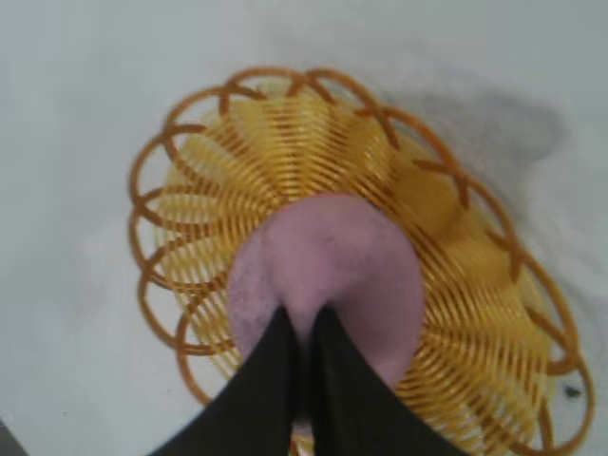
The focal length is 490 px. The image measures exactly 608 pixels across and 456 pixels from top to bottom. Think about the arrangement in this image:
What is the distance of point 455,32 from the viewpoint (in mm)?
196

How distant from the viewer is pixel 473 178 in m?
0.197

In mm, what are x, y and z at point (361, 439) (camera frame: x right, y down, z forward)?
(8, 31, 69)

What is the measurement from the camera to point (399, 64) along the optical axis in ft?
0.671

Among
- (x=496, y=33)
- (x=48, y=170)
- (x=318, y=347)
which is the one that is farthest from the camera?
(x=48, y=170)

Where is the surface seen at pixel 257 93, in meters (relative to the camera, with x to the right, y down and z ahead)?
(-0.023, -0.057, 0.224)

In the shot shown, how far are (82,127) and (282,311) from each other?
7.63 inches

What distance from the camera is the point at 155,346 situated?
0.869 ft

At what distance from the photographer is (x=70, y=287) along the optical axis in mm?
276

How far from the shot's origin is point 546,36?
0.613ft

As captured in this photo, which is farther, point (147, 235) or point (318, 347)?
point (147, 235)

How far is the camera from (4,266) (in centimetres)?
28.7

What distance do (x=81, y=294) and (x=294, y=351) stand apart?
8.42 inches

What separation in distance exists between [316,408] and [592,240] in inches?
5.61

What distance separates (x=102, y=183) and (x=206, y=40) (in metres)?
0.094

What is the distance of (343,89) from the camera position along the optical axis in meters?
0.213

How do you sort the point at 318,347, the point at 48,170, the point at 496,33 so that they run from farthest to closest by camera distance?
the point at 48,170
the point at 496,33
the point at 318,347

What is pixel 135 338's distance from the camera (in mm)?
268

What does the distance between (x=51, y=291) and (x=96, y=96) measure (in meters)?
0.114

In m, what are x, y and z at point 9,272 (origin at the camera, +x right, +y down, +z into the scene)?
(-0.173, 0.032, 0.287)

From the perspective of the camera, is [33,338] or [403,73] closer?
[403,73]

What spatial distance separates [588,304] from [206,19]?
20.3 cm

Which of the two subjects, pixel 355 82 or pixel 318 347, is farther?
pixel 355 82
